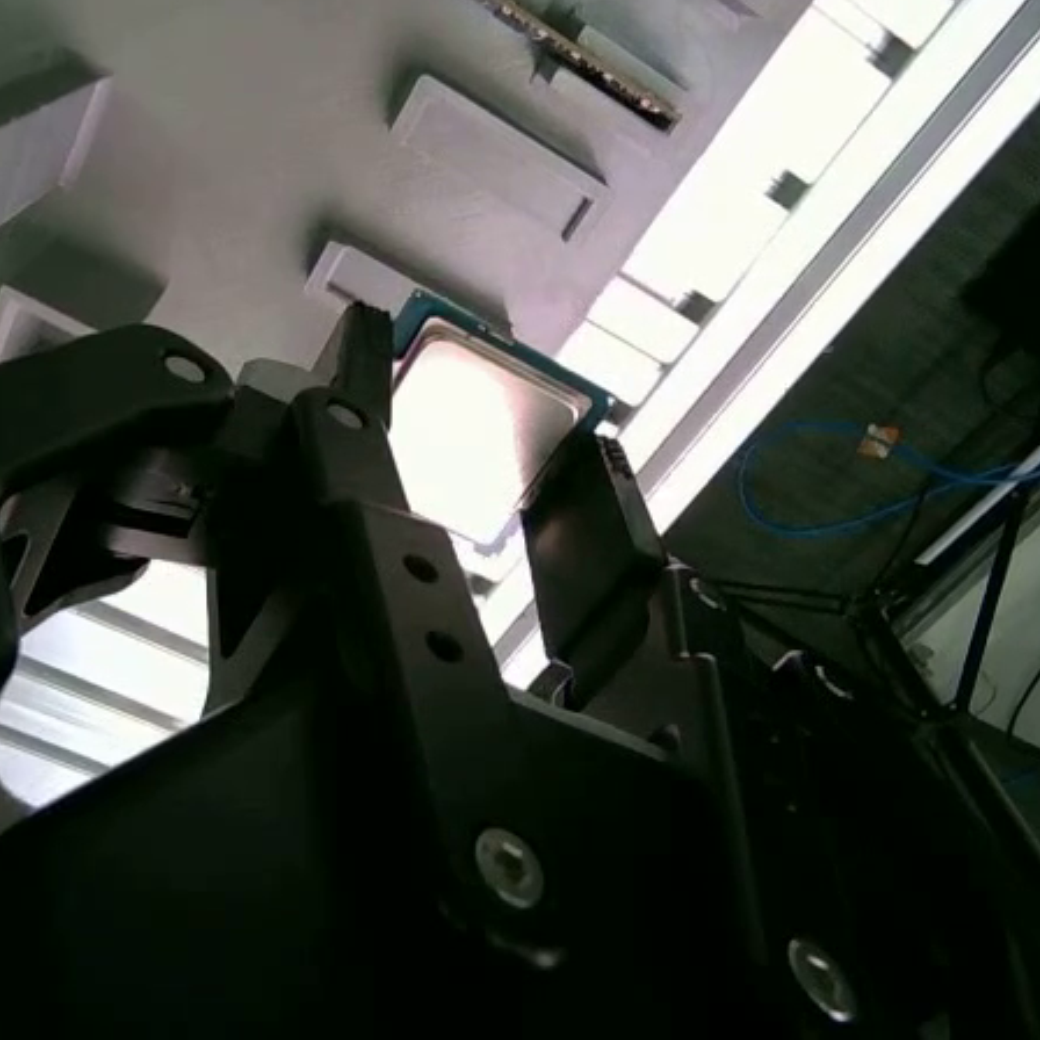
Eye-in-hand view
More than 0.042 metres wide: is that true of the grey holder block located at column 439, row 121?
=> Nope.
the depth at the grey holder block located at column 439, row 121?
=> 22.9 centimetres.
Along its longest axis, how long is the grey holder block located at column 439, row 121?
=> 5.8 centimetres.
